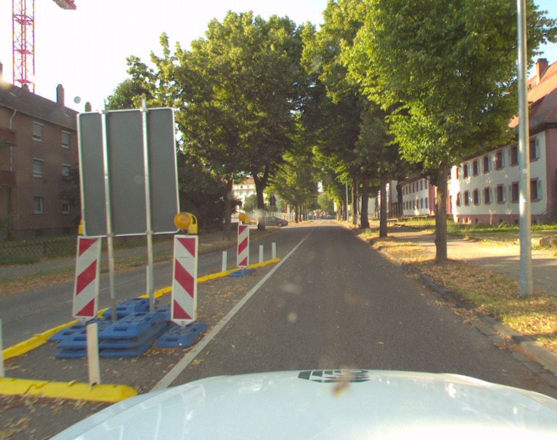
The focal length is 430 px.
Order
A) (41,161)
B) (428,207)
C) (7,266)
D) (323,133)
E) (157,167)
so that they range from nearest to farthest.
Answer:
(157,167) < (7,266) < (323,133) < (41,161) < (428,207)

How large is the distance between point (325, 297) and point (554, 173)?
87.7 feet

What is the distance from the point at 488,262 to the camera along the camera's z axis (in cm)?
1047

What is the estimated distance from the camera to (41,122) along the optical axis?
35.6 meters

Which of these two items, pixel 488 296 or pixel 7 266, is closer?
pixel 488 296

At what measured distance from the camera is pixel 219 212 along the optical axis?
40360 mm

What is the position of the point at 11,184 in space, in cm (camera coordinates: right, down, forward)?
(-1733, -239, 3067)

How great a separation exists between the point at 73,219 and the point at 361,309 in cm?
3772

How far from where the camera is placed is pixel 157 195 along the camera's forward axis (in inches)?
233

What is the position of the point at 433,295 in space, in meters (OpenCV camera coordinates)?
(2.91, 1.38, 7.70)

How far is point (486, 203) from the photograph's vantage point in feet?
128

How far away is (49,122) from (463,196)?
4028cm

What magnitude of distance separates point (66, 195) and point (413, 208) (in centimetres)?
5734

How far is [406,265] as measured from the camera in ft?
38.2

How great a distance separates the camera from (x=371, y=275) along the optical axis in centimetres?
1046

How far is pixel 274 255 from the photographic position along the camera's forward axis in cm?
1673

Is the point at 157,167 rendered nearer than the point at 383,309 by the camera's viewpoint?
Yes

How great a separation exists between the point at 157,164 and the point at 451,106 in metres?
7.84

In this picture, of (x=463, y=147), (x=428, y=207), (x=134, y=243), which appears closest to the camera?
(x=463, y=147)

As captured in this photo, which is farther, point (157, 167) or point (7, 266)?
point (7, 266)

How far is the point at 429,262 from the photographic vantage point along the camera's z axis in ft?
36.5

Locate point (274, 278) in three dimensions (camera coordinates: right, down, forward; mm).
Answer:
(-2, 1371, 10336)

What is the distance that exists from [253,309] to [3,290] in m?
6.00
